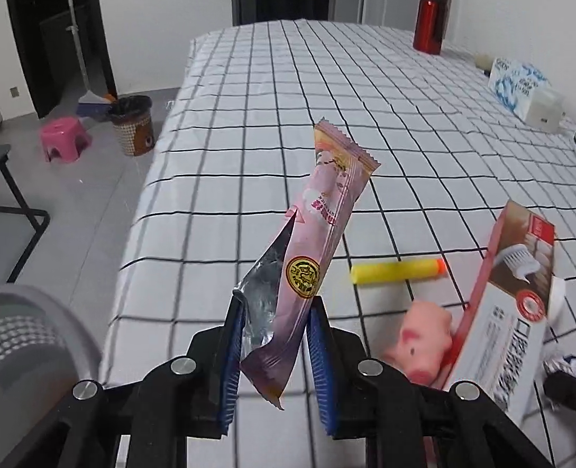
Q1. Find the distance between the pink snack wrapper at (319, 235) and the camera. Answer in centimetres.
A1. About 12.5 centimetres.

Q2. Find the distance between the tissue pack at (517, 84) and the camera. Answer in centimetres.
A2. About 41.9 centimetres.

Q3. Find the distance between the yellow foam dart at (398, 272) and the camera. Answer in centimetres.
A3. About 21.2 centimetres.

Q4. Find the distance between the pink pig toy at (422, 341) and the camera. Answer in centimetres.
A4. About 15.4 centimetres.

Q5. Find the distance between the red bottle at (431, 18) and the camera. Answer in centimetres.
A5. About 59.1 centimetres.

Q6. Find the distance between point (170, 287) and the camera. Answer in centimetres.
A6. About 20.5 centimetres.

